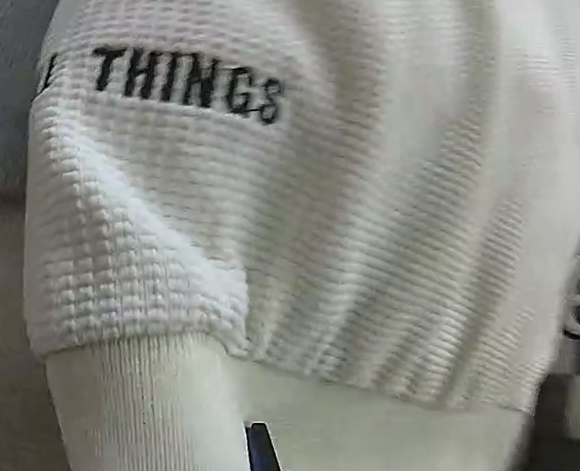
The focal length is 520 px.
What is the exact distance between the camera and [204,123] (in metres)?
0.10

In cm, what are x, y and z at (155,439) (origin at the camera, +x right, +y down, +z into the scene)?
(-2.1, 3.3, 7.8)

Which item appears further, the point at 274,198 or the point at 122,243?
the point at 274,198

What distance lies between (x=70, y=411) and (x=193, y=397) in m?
0.02

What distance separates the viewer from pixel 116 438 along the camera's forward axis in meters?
0.08

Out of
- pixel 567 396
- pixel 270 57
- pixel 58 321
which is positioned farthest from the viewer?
pixel 567 396

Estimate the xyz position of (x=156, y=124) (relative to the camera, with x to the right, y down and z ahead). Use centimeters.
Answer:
(-2.4, -2.1, 9.2)

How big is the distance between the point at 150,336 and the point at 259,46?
0.06m

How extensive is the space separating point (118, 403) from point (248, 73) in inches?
2.61

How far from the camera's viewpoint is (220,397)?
0.287ft

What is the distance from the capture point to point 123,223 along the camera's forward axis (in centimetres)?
8.3

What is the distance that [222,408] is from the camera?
0.09 meters

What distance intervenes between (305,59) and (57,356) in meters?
0.08

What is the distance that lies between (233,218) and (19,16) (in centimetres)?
9.4

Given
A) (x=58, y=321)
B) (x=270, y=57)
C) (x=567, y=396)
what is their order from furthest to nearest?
(x=567, y=396) > (x=270, y=57) > (x=58, y=321)

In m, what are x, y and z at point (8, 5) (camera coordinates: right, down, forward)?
(-0.078, -0.071, 0.125)

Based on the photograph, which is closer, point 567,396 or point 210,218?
point 210,218

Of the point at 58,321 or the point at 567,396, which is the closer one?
the point at 58,321

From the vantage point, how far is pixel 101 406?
0.08 meters

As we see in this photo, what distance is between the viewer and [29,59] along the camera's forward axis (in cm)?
12.9

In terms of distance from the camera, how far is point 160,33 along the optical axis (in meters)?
0.09

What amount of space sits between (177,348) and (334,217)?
1.92 inches

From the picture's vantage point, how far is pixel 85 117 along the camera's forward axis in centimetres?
8.8
